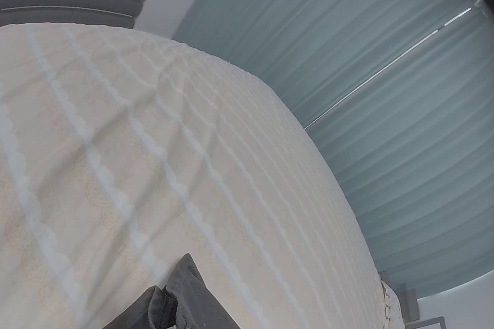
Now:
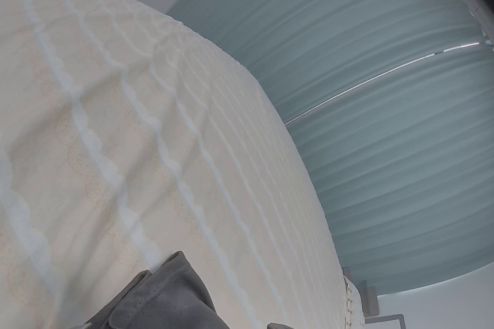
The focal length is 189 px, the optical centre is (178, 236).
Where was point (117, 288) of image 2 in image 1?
[129, 301]
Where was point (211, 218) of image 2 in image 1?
[220, 234]
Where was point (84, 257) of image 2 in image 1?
[100, 275]
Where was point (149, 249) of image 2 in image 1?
[158, 266]
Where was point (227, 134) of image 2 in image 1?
[237, 150]
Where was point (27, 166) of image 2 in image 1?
[52, 203]
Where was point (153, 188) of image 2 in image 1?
[162, 212]
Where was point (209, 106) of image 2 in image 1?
[217, 125]
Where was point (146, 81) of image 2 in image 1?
[153, 111]
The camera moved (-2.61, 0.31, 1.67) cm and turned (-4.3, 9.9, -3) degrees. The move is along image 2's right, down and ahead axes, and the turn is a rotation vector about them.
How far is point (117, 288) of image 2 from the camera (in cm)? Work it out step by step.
Match in image 1: (129, 301)
Lens distortion: small
Without the rotation = (129, 301) rotated by (4.3, -9.9, 3) degrees = (91, 285)
Parallax in x = 91 - 117 = -26 px
Pixels from centre = 91 - 178 = -87 px
Depth = (focal length * move right - pixels from centre * move ahead) / parallax = (189 * (-2.61) - (-87) * 1.67) / (-26) = (-493.29 - (-145.29)) / (-26) = -348 / (-26) = 13.4 cm
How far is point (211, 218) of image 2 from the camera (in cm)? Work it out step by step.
Match in image 1: (220, 234)
Lens distortion: small
Without the rotation = (220, 234) rotated by (4.3, -9.9, 3) degrees = (187, 221)
Parallax in x = 187 - 211 = -24 px
Pixels from centre = 187 - 178 = 9 px
Depth = (focal length * move right - pixels from centre * move ahead) / parallax = (189 * (-2.61) - 9 * 1.67) / (-24) = (-493.29 - 15.03) / (-24) = -508.32 / (-24) = 21.2 cm
